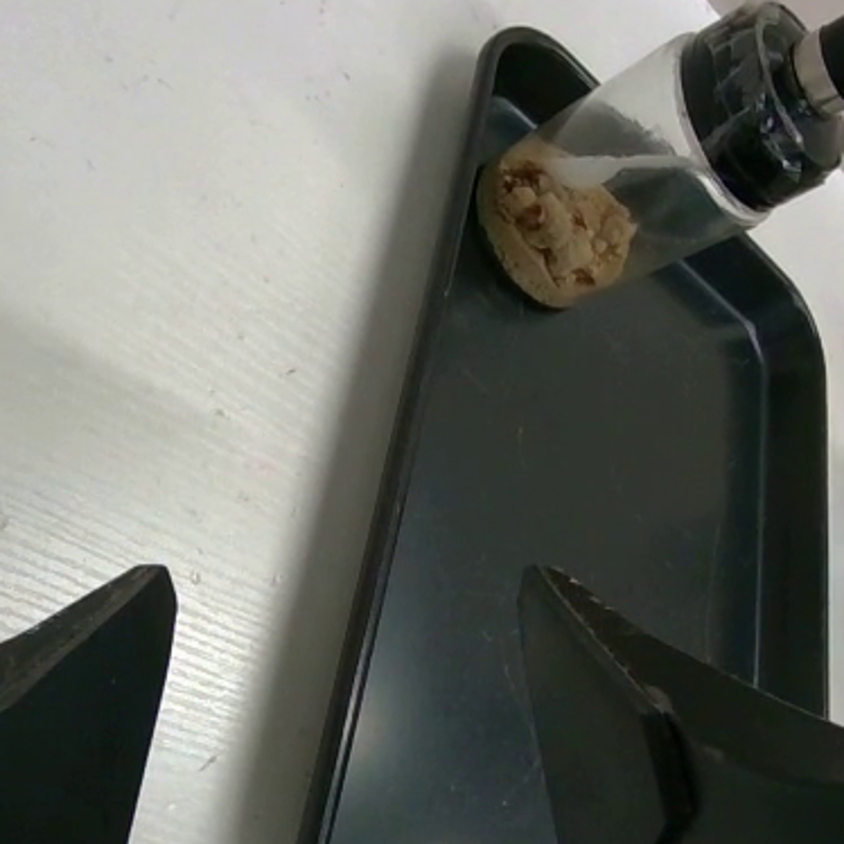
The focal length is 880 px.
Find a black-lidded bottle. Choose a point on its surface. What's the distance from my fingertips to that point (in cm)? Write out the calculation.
Where the fingertips would meet: pixel (343, 586), depth ≈ 14.9 cm
Black-lidded bottle: pixel (721, 125), depth ≈ 25.1 cm
Forward = object depth - fingertip depth = 25.1 - 14.9 = 10.2 cm
Right of the fingertips ≈ 10.5 cm
Down from the fingertips ≈ -12.1 cm
Total distance = √(forward² + right² + down²) = √(10.2² + 10.5² + (-12.1)²) = 19.0 cm
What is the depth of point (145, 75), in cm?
24.4
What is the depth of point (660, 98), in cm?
26.1
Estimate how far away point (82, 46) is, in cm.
23.4
